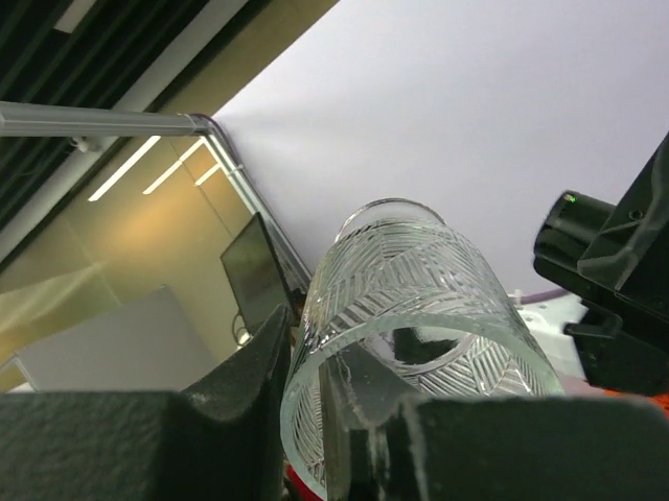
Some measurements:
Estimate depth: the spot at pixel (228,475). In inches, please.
1.8 inches from the camera.
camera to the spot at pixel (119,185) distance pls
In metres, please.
Approximately 3.000 metres.
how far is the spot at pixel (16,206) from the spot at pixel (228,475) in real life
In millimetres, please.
Best guess: 3744 millimetres.
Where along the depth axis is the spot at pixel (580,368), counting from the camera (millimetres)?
381 millimetres.
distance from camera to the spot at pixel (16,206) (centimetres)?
I'd say 303.4 centimetres.
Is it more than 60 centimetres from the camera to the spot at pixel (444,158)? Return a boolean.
True
